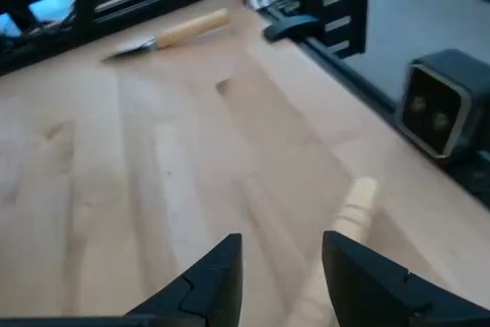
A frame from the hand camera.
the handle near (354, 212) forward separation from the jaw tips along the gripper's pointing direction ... 55mm
